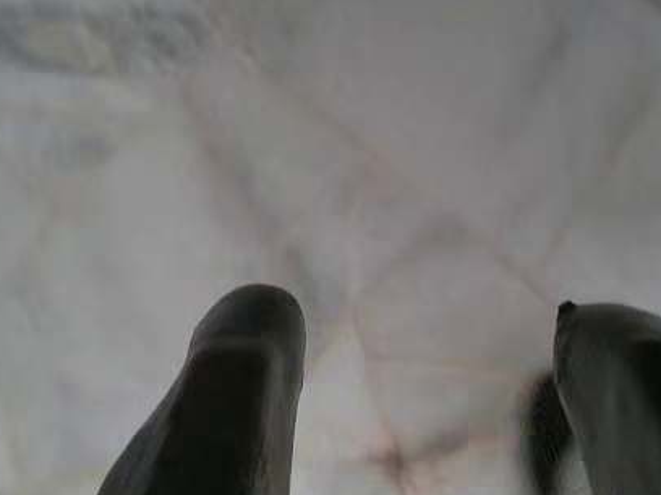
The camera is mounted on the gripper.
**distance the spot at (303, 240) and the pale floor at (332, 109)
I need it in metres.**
0.138 metres

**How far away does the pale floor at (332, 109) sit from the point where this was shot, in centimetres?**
67.9 centimetres

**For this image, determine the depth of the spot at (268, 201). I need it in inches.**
26.8 inches

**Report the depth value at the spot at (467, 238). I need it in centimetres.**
64.6 centimetres

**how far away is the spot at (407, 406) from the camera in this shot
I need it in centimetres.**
63.6 centimetres

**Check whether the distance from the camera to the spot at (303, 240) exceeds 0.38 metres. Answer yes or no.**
yes

